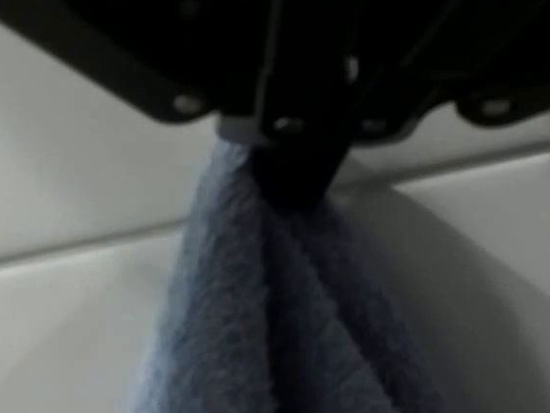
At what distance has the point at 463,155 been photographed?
15.9 centimetres

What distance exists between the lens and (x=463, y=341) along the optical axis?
17.0 cm

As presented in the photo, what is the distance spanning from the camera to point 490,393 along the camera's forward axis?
0.173 m

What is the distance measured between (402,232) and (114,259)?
0.064 m

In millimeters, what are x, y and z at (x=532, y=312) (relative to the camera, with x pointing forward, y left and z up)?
(168, -55, -23)

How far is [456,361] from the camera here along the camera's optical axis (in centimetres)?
17.1

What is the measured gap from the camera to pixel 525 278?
0.166m

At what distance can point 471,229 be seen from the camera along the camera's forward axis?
16.3 centimetres

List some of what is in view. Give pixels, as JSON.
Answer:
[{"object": "lower-centre towel", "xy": [224, 381]}]

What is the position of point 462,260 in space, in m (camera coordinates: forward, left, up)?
(0.165, -0.040, -0.012)

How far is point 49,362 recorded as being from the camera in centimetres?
16.7

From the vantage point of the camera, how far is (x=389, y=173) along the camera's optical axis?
0.522 ft
